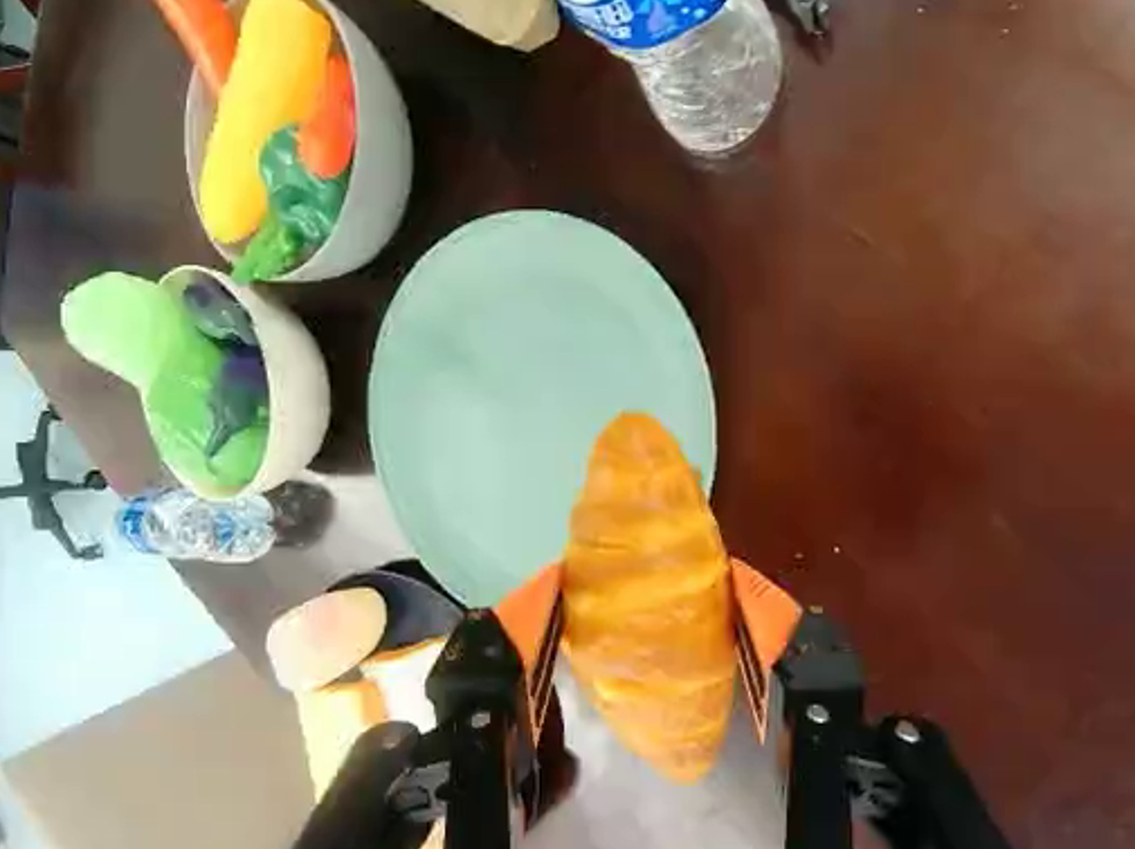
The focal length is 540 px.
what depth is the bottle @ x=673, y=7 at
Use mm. approximately 171 mm
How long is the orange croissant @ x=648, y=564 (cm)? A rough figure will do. approximately 12 cm
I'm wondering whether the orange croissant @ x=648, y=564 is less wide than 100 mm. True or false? true
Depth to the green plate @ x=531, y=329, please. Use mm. approximately 321 mm
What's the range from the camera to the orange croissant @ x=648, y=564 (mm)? approximately 167 mm
